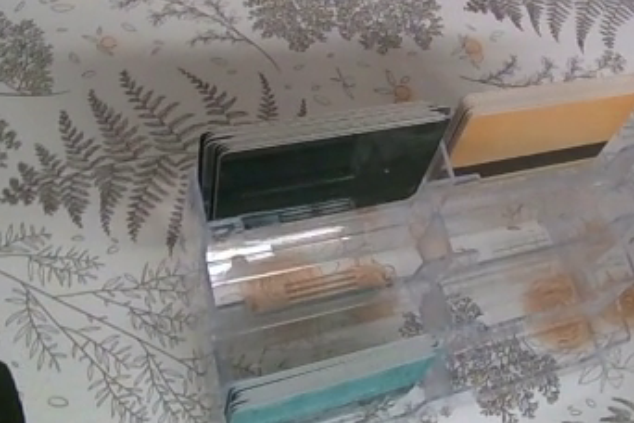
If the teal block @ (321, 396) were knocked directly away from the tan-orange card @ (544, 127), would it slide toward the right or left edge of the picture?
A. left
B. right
A

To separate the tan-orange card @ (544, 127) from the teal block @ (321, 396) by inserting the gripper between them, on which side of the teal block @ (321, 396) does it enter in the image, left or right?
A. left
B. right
B

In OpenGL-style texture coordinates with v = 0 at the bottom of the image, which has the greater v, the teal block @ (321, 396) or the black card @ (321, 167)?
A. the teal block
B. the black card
B

